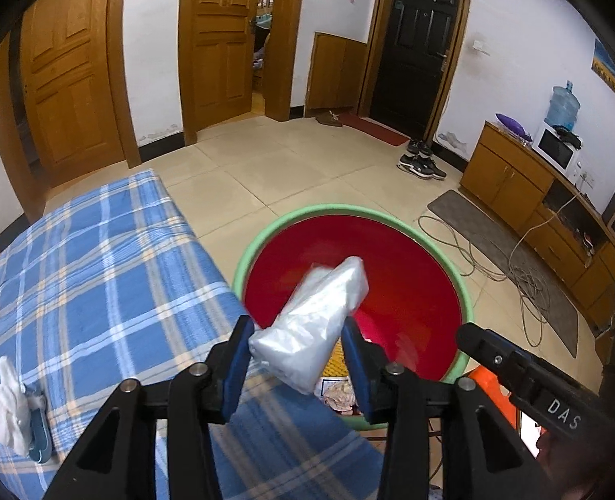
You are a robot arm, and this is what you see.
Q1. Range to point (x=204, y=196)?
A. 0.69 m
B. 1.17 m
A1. B

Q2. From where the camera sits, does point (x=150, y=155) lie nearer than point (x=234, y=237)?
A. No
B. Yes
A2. A

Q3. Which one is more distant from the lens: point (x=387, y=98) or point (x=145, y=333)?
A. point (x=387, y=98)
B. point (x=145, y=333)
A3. A

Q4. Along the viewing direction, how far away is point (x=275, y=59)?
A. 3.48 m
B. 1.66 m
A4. B

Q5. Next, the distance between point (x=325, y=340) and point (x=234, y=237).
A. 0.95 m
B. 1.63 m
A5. A

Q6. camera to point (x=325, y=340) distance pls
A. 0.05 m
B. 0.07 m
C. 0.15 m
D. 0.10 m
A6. D

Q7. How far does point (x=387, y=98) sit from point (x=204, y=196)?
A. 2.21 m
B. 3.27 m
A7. A

